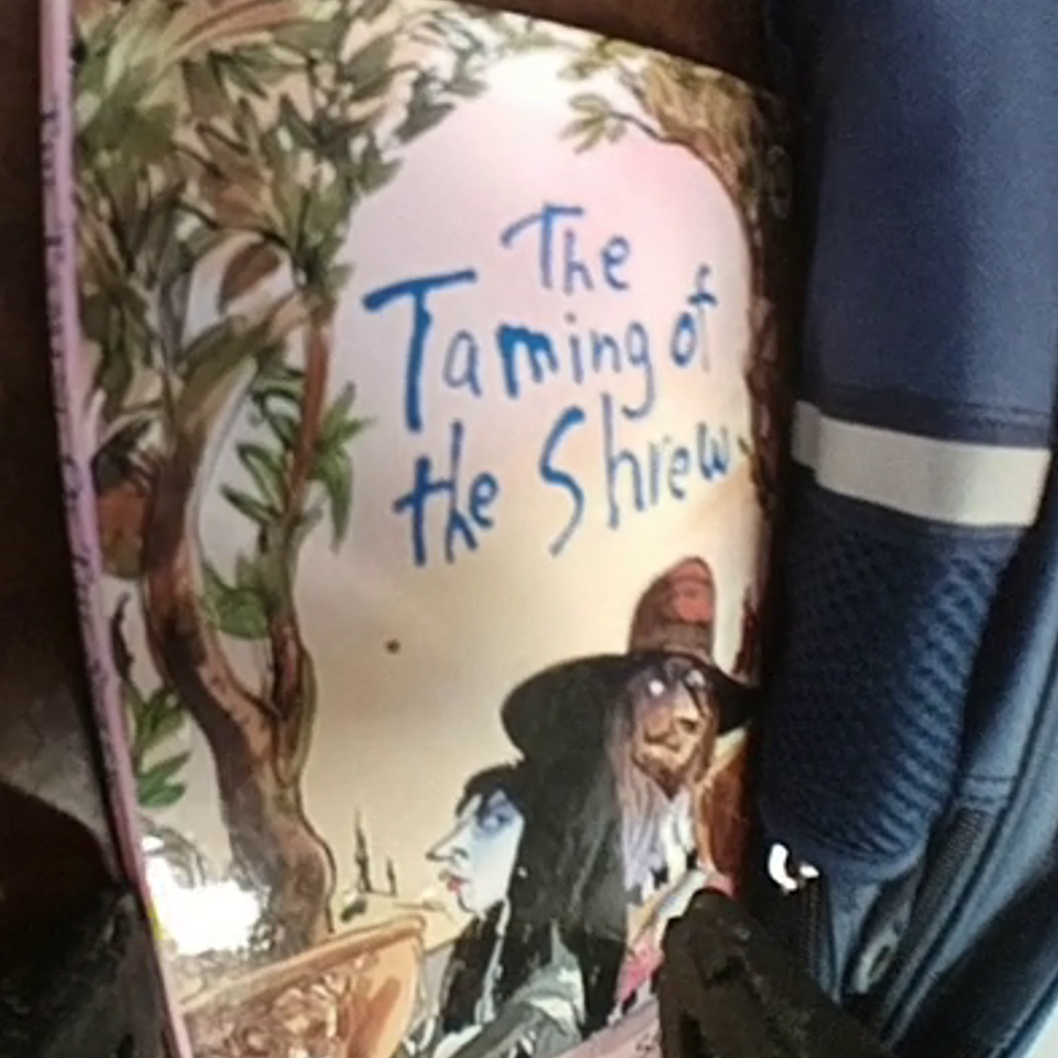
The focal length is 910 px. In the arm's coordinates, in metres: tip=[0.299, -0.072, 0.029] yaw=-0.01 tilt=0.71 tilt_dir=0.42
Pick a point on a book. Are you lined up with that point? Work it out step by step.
Book: at (418, 294)
Spot straight below the gripper: (348, 893)
Offset right in the picture ≈ 0.010 m
Offset up in the picture ≈ 0.071 m
Picture right, in the arm's axes = (cos(yaw), sin(yaw)) = (cos(-0.01), sin(-0.01)) = (1.000, -0.010)
Picture up, in the arm's axes = (-sin(yaw), cos(yaw)) = (0.010, 1.000)
Move = offset right * picture right + offset up * picture up = 0.010 * (1.000, -0.010) + 0.071 * (0.010, 1.000) = (0.011, 0.071) m
Target = tip + move = (0.299, -0.072) + (0.011, 0.071) = (0.310, -0.001) m
Length of the move = sqrt(0.011^2 + 0.071^2) = 0.072 m
Lined up (within 0.02 m)? 0.072 >= 0.02, so no
